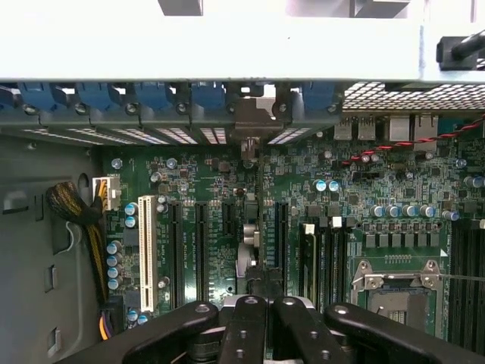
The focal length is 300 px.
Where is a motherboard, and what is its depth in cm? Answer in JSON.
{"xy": [358, 231], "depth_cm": 23.6}
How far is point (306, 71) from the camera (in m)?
0.081
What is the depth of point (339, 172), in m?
0.234
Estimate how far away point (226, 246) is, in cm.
23.3
